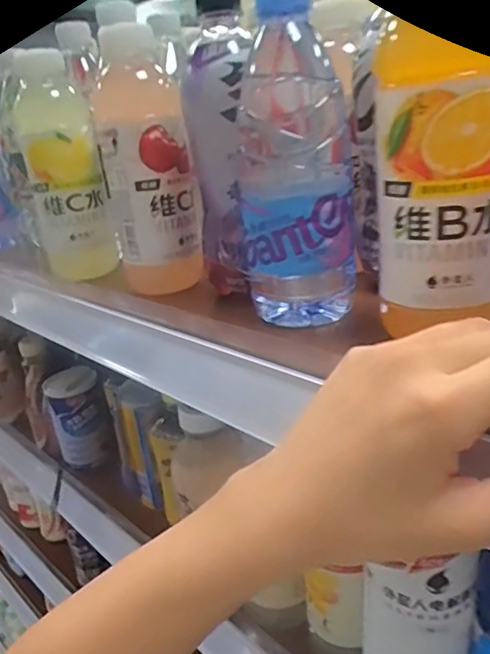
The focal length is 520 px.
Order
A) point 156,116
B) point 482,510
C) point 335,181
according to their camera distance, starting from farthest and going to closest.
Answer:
point 156,116 → point 335,181 → point 482,510

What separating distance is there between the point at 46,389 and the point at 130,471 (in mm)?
167

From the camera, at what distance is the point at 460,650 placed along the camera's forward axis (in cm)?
31.7

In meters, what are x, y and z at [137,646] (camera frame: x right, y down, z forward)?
(-0.049, 0.146, 0.240)

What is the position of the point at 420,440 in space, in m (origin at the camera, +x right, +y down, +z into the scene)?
(0.058, 0.038, 0.173)

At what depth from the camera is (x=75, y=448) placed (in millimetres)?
694

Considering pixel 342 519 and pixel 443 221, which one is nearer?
pixel 342 519

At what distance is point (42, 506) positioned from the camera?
3.375 feet

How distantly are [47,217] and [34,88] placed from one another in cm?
10.9

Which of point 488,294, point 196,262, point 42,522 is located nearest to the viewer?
point 488,294

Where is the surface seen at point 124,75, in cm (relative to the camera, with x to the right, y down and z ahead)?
(-9.0, -18.7, 39.0)

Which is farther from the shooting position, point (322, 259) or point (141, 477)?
point (141, 477)

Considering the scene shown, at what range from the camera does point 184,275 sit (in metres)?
0.439

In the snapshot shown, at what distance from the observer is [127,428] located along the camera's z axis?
1.866 feet

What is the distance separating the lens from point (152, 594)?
23.3 cm

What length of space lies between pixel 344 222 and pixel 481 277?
0.087 metres

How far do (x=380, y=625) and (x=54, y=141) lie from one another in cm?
43.8

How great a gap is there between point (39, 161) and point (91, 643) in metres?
0.362

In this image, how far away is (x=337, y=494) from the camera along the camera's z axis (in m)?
0.186

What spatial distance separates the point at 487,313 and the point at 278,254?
0.395 ft

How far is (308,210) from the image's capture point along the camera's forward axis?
302 millimetres

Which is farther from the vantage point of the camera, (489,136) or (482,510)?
(489,136)

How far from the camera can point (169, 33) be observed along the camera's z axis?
48.5cm
